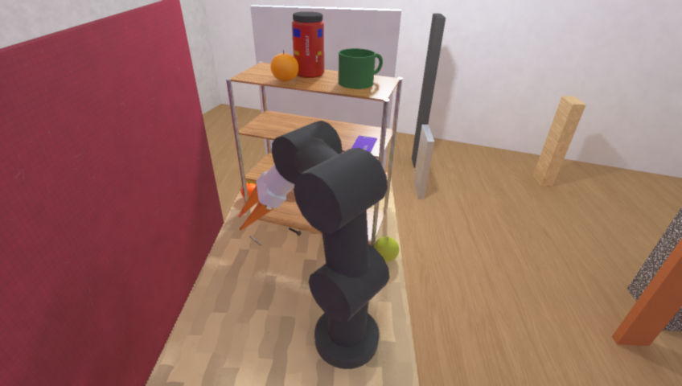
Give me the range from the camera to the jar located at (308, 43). 919 mm
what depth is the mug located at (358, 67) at 880 mm
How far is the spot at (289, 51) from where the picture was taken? 1502 mm
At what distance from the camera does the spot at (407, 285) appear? 2138 mm
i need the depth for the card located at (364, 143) 993 mm
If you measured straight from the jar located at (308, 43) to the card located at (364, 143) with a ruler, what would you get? 288 mm
